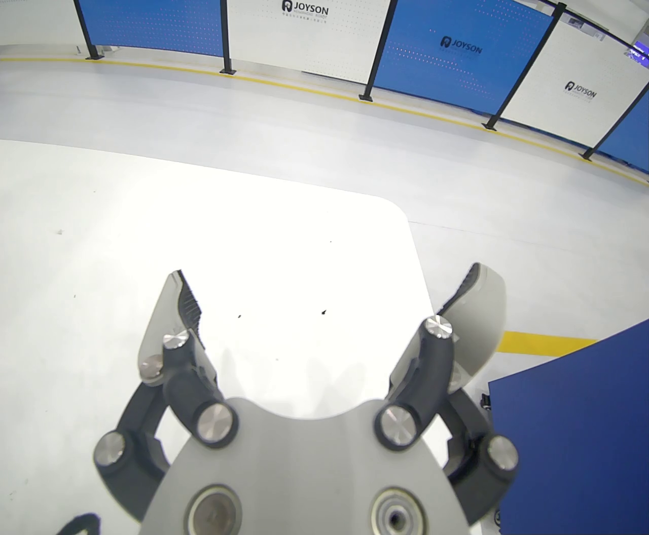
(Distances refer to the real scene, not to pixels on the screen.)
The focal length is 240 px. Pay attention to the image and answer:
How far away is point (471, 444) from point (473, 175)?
7.274 feet

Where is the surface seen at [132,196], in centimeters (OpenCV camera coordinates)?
(-26.4, -9.5, 34.3)

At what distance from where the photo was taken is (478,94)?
7.294 feet

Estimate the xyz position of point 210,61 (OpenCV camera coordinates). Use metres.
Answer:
(-0.999, -1.922, 2.200)

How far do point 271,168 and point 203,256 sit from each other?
4.181 feet

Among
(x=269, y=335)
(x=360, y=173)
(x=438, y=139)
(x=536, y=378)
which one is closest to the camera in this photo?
(x=269, y=335)

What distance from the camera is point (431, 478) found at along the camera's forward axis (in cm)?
5.0

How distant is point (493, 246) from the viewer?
1.36 m

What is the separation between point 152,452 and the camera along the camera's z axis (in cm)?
6.9

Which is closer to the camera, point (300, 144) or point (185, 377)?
point (185, 377)

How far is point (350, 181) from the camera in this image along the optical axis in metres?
1.50

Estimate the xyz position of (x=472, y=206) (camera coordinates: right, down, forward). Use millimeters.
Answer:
(1048, -367, 1561)

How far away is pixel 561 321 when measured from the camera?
113.5 centimetres

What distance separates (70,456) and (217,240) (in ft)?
0.79

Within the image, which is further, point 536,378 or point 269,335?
point 536,378

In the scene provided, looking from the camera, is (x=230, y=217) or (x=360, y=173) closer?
(x=230, y=217)

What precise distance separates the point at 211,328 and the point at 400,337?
20.6cm

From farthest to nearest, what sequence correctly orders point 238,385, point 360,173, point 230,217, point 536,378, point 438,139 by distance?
1. point 438,139
2. point 360,173
3. point 536,378
4. point 230,217
5. point 238,385

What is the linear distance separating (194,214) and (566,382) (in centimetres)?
100.4

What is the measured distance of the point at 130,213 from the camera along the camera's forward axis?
325 mm

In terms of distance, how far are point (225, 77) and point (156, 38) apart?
2.368ft

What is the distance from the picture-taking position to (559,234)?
1.55 meters

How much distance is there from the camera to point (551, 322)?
1.12m
